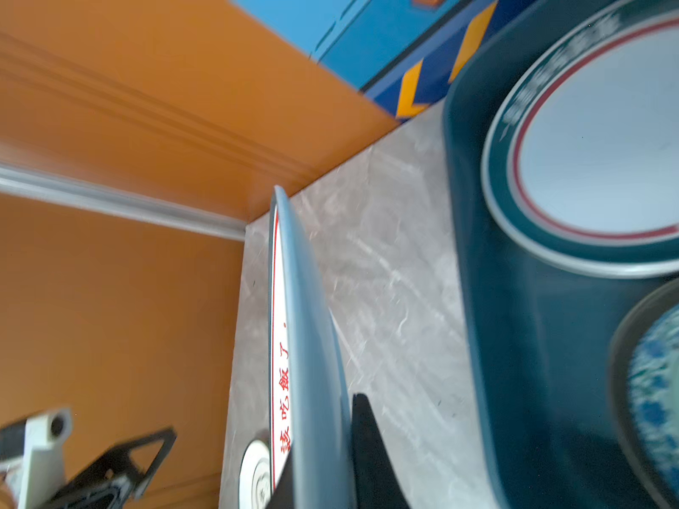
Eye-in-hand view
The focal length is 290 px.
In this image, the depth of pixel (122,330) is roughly 0.667 metres.
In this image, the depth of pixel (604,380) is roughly 0.206 metres.
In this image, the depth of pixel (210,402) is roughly 0.753 metres.
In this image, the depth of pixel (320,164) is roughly 0.537 metres.
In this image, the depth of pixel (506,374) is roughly 0.218 metres.
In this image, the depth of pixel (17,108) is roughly 0.415 metres.
